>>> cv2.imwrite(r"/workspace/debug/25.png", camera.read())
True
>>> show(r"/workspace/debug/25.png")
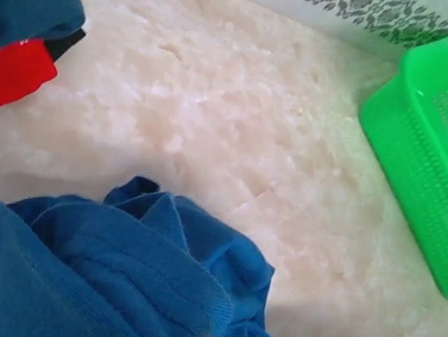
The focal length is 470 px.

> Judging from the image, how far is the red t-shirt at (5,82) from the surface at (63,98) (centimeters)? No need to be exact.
7 cm.
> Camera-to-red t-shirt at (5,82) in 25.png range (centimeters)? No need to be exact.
33 cm.
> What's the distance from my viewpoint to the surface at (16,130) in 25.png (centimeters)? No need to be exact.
36 cm.
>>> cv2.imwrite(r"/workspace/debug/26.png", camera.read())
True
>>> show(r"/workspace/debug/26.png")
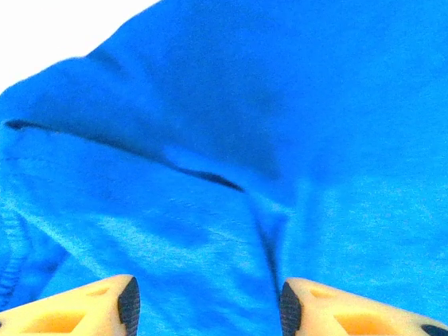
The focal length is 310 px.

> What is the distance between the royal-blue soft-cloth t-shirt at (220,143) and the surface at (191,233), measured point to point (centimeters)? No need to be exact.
4 cm.
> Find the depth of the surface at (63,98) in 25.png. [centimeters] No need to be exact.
39 cm.
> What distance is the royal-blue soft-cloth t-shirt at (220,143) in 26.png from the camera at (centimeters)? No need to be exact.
13 cm.
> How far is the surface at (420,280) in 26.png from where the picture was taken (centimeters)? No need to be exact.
14 cm.
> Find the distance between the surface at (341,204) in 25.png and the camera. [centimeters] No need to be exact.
58 cm.
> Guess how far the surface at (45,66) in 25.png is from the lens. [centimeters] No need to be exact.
36 cm.
